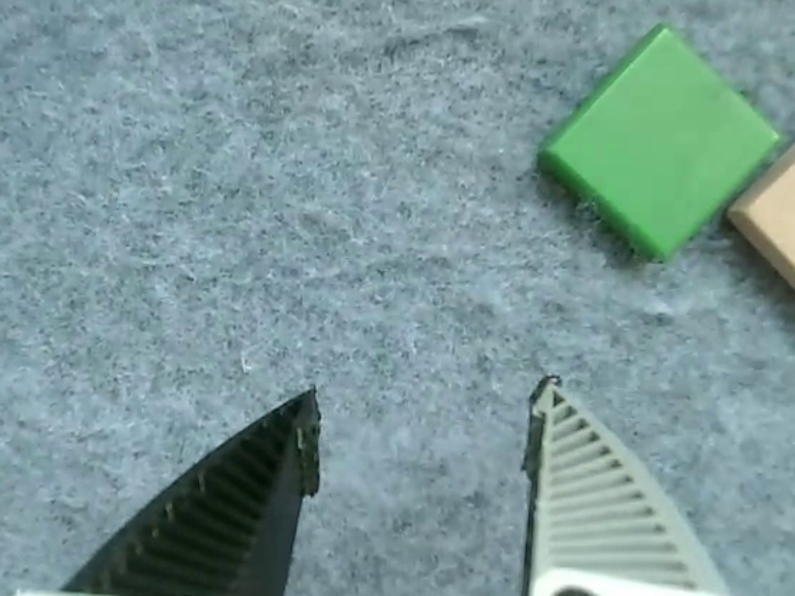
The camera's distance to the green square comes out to 132mm.
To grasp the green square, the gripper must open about 35mm.
